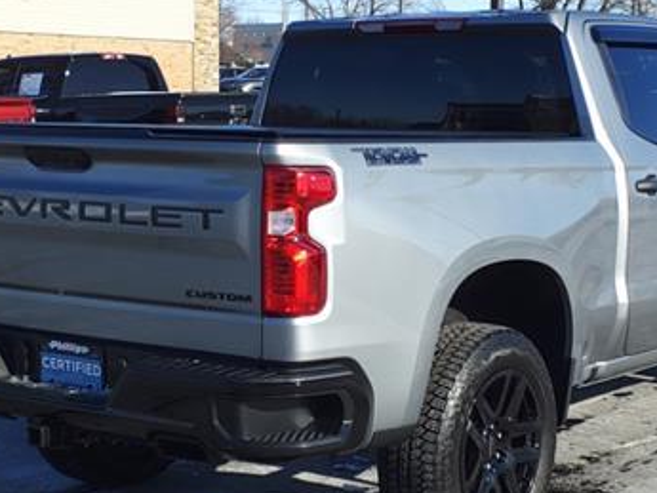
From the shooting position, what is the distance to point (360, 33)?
5896 mm

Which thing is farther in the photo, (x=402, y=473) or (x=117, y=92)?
(x=117, y=92)

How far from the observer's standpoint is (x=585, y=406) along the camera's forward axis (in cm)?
709

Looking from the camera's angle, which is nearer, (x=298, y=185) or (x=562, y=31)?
(x=298, y=185)

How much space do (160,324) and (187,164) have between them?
0.51 meters

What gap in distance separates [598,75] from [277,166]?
2.05 metres

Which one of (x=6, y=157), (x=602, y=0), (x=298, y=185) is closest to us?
(x=298, y=185)

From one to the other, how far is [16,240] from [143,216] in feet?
2.10

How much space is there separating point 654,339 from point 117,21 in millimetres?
41463

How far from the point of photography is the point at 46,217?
445cm

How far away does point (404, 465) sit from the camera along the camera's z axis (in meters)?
4.36

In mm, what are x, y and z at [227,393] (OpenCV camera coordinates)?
(-295, 429, 3947)

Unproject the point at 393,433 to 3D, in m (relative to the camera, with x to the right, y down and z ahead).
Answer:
(0.20, 0.59, 4.24)

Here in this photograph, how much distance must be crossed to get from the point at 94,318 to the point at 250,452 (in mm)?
737

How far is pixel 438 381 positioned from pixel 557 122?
1.48 metres

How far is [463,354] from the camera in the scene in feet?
14.7

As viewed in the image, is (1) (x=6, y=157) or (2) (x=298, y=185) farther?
(1) (x=6, y=157)

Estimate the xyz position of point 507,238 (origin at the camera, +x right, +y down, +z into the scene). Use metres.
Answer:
(0.62, -0.03, 4.62)

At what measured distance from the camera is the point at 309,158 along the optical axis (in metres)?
3.92

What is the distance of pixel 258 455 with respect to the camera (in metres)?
3.99

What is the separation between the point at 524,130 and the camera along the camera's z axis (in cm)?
552

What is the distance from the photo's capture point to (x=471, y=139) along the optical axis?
4733 mm

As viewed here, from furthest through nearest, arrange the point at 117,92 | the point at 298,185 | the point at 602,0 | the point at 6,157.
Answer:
the point at 602,0 → the point at 117,92 → the point at 6,157 → the point at 298,185
